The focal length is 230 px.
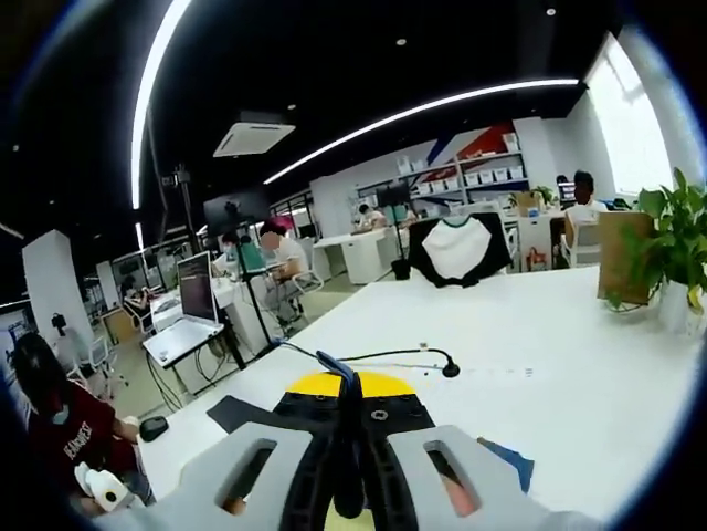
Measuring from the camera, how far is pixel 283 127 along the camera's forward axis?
2608 millimetres

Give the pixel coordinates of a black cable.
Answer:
(398, 352)

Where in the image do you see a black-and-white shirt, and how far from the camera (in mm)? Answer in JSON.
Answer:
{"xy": [460, 248], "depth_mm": 946}

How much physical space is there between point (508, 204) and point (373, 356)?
3111 mm

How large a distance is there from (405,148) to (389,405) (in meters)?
5.749

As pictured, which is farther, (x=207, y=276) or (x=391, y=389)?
(x=207, y=276)

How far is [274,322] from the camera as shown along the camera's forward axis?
87.47 inches

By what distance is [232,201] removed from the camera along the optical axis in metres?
1.786

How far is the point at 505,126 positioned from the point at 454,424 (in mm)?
5302

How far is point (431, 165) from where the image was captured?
469.4 centimetres

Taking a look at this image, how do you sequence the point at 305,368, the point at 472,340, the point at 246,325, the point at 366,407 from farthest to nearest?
the point at 246,325, the point at 305,368, the point at 472,340, the point at 366,407

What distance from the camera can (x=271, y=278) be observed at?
2253 mm

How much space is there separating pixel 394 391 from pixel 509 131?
5.374 m

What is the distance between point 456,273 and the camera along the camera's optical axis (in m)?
0.905

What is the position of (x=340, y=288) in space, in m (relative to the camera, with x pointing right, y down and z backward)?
(-0.157, 0.380, -3.823)

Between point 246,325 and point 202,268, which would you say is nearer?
point 202,268

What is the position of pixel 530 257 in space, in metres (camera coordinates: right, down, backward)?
(1.971, -0.085, -1.990)

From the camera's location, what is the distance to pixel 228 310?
2.040 metres

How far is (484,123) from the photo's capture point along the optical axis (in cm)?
360.8
